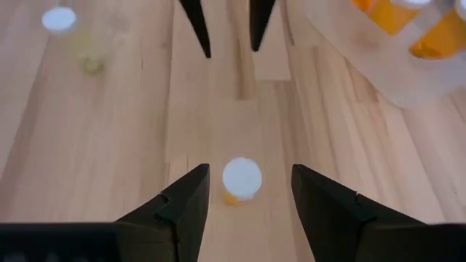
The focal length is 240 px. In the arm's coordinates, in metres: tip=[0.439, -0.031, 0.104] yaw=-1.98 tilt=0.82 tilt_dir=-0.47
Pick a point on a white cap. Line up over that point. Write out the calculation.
White cap: pixel (242, 171)
Spot straight below the gripper: (243, 194)
Gap right in the picture ≈ -0.001 m
Gap up in the picture ≈ 0.015 m
Picture right, in the arm's axes = (cos(yaw), sin(yaw)) = (cos(-1.98), sin(-1.98)) = (-0.398, -0.917)
Picture up, in the arm's axes = (-sin(yaw), cos(yaw)) = (0.917, -0.398)
Move = gap right × picture right + gap up × picture up = -0.001 × (-0.398, -0.917) + 0.015 × (0.917, -0.398) = (0.014, -0.005) m
New position = tip + move = (0.439, -0.031) + (0.014, -0.005) = (0.453, -0.036) m
Length of the move = √(0.014² + (-0.005)²) = 0.015 m
Already lined up (within 0.02 m)? 0.015 < 0.02, so yes
